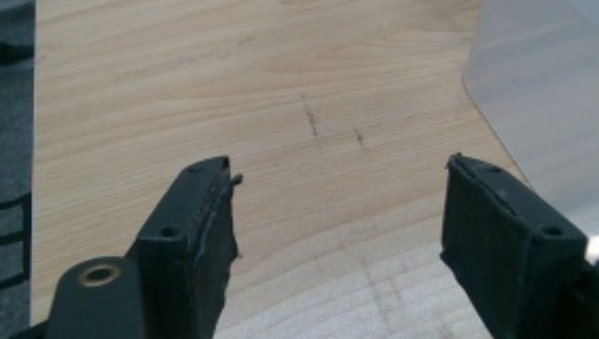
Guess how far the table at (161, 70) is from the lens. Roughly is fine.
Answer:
316 mm from the camera.
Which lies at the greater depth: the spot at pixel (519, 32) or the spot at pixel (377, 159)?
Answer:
The spot at pixel (377, 159), by depth.
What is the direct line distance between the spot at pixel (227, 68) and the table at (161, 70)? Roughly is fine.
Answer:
45 mm
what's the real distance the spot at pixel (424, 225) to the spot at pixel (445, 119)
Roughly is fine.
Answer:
Around 96 mm.
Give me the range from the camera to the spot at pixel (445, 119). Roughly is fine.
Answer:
316 mm, roughly.
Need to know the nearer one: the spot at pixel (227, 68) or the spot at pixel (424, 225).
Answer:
The spot at pixel (424, 225), by the look of it.
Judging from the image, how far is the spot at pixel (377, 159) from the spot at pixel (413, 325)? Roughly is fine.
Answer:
They're about 105 mm apart.
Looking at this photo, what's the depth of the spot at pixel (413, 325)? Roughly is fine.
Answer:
About 213 mm.
